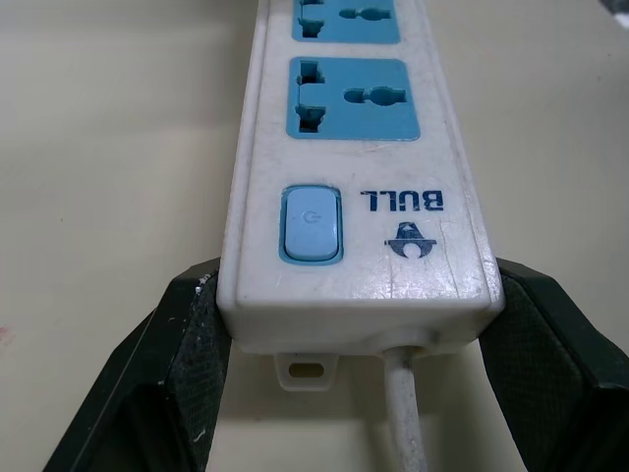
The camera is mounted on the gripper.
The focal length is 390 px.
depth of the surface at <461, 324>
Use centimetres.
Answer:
7.9 cm.
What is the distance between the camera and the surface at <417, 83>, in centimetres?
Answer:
10.7 cm.
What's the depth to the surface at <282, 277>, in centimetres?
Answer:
7.5 cm.
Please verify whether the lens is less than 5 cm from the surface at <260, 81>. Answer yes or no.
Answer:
No.
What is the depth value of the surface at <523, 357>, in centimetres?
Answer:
7.0 cm.
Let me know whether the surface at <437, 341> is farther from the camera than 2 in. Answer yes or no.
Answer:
Yes.
